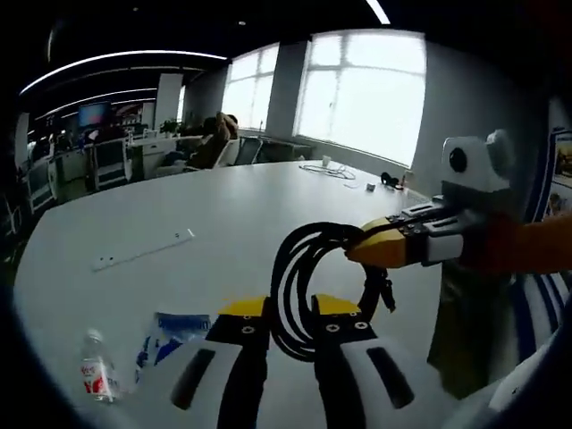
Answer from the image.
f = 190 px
The distance from the camera to the white table near (x=223, y=214) is 1.8ft.
The distance from the camera to pixel (x=387, y=164) is 6.3ft.
The distance from the camera to pixel (x=434, y=161) is 4.9ft.
The distance from the camera to pixel (x=264, y=111) is 10.1ft.
The distance from the camera to pixel (x=325, y=78) is 7.0ft.
